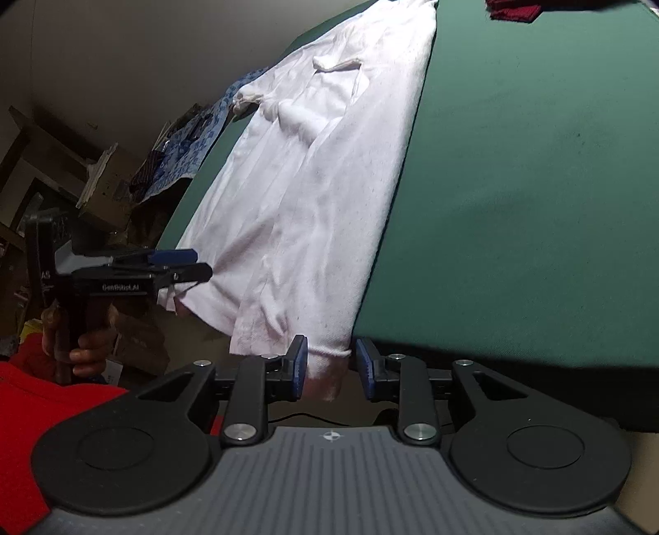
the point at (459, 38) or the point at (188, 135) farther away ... The point at (188, 135).
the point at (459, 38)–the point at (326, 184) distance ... 24.6 cm.
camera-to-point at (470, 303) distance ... 14.3 cm.
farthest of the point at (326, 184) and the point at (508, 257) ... The point at (326, 184).
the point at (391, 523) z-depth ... 3.3 cm.
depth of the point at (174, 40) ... 76.4 cm.
